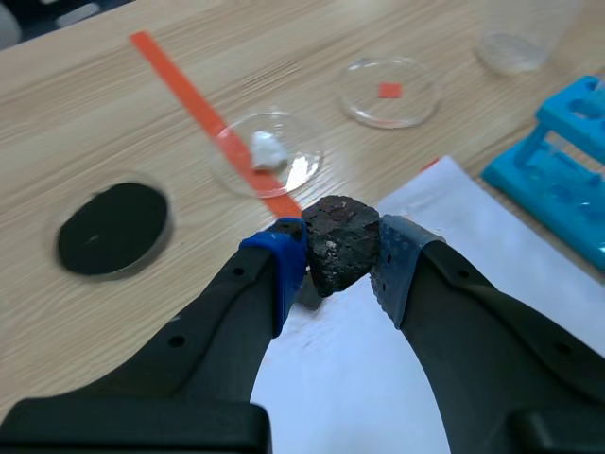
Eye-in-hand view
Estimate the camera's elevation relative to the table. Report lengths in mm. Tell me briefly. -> The camera is at 227 mm.
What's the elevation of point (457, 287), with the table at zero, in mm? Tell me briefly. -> Its height is 145 mm.
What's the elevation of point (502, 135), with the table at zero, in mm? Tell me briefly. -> It's 0 mm up.
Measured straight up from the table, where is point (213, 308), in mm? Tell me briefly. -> Its height is 151 mm.
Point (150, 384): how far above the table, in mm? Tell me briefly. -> Its height is 162 mm.
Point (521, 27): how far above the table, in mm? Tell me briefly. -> Its height is 18 mm.
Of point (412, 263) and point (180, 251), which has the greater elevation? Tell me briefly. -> Point (412, 263) is higher.
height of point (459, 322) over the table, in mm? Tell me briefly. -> It's 140 mm up.
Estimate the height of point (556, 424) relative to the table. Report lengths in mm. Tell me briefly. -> It's 171 mm up.
